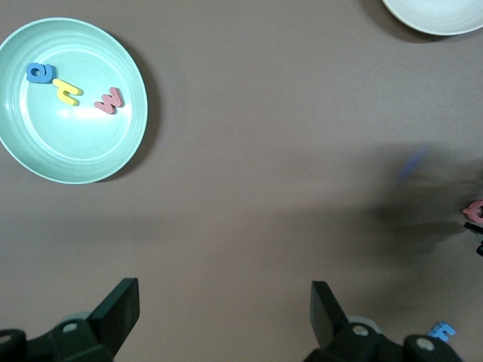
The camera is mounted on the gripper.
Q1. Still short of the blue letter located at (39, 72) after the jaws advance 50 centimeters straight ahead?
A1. No.

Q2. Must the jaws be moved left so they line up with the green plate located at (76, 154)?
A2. Yes.

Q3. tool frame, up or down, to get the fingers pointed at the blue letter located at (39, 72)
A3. Up.

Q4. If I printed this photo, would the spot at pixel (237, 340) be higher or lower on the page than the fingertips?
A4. Lower.

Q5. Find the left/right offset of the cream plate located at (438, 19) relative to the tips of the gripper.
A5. 9.7 inches to the right.

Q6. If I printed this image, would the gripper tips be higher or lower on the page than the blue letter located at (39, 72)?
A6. Lower.

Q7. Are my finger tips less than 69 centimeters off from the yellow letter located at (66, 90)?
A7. Yes.

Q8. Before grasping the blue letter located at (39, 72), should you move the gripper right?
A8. No.

